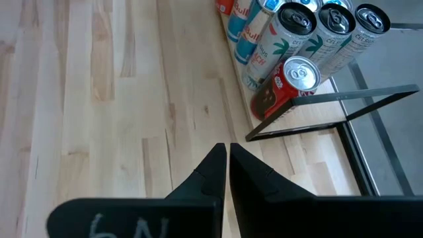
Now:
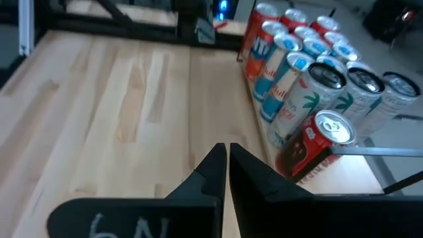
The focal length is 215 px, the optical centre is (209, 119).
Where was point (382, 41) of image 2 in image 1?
out of view
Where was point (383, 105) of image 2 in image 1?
[352, 43]
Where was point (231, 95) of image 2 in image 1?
[205, 35]
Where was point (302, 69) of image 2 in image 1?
[273, 10]
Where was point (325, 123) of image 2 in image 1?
[293, 72]
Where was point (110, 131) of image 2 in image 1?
[86, 92]
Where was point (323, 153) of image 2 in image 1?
[288, 103]
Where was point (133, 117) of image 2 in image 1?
[106, 73]
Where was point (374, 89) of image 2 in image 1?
[344, 29]
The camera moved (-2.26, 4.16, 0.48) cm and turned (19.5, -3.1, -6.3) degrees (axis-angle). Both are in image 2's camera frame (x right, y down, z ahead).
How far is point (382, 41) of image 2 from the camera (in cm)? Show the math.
In image 1: out of view, so can't triangulate
Depth ≈ 285.1 cm
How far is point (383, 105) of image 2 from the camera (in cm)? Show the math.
In image 1: (352, 43)
Lens distortion: small
Without the rotation = (352, 43) rotated by (-19.5, 3.1, 6.3) degrees = (366, 134)
Shift in y = 134 - 105 = 29 px
Pixels from centre = 134 - 119 = 15 px
Depth = (focal length × move down - pixels from centre × move ahead) / shift = (215 × 4.16 - 15 × 0.48) / 29 = (894.4 - 7.2) / 29 = 887.2 / 29 = 30.6 cm
